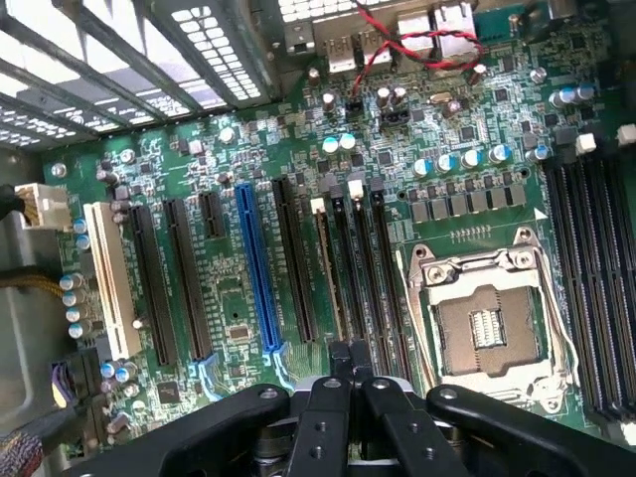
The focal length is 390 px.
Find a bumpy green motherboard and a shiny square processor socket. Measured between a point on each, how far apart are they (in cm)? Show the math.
Bumpy green motherboard: pixel (234, 288), depth ≈ 21.9 cm
Shiny square processor socket: pixel (492, 329), depth ≈ 21.0 cm
Difference in the image plane ≈ 14.2 cm
Depth difference = 21.9 - 21.0 = 0.9 cm
Straight-line distance = sqrt(difference in the image plane^2 + depth difference^2) = sqrt(14.2^2 + 0.9^2) = 14.2 cm
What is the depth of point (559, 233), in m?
0.204
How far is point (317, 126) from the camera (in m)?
0.214
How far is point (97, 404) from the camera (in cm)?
21.5
